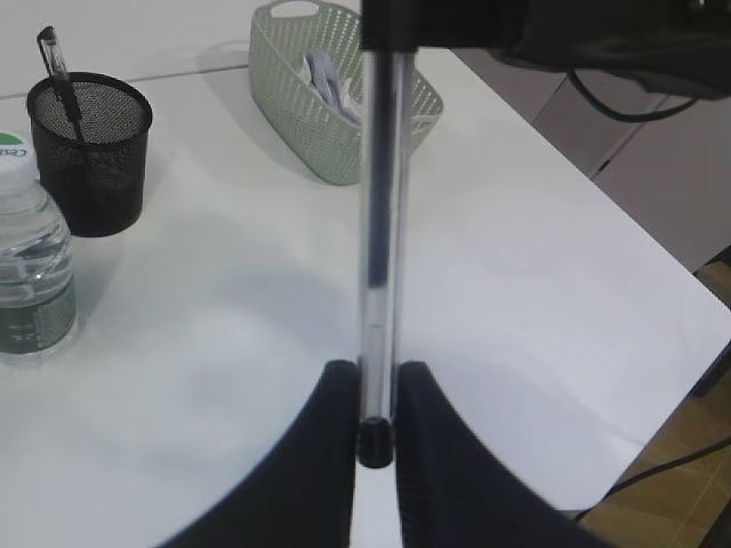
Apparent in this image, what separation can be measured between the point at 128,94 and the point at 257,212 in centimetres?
15.5

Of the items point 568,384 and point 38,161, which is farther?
point 568,384

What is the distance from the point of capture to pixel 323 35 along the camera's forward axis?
68.0 centimetres

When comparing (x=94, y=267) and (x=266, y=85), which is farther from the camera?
(x=266, y=85)

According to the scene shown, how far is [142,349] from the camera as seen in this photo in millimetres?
423

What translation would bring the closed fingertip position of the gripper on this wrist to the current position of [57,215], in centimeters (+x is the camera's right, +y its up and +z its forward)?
(-17.8, 5.5, 20.1)

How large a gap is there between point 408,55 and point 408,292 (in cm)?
46.1

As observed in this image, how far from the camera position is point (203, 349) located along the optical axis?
440 mm

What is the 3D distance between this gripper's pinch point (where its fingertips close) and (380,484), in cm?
33.4

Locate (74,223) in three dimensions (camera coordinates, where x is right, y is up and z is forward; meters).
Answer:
(-0.233, 0.026, 0.453)

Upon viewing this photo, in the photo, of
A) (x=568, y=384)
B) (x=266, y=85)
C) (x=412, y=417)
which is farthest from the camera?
(x=266, y=85)

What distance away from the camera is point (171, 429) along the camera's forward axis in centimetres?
39.5

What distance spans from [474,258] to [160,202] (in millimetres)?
329

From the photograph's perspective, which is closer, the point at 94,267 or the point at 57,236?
the point at 57,236

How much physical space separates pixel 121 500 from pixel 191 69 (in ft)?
1.56

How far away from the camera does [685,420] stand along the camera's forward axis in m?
1.72

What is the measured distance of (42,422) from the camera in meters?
0.37

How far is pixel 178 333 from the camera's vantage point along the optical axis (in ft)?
1.45

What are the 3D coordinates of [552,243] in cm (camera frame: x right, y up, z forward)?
(22.7, 1.4, 68.7)

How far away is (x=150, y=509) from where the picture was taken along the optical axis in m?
0.36

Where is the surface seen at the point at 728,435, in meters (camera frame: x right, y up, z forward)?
(1.119, -0.557, 1.750)

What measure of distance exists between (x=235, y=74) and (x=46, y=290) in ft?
1.36

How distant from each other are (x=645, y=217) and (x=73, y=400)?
1.79 m

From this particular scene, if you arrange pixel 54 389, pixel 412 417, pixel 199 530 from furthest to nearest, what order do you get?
pixel 54 389
pixel 412 417
pixel 199 530

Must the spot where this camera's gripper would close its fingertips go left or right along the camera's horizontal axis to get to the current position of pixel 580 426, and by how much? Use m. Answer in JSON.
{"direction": "right", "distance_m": 0.198}

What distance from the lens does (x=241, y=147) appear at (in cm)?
59.9

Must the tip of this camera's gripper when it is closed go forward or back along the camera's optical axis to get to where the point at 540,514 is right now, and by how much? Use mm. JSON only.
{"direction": "back", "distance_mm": 53}
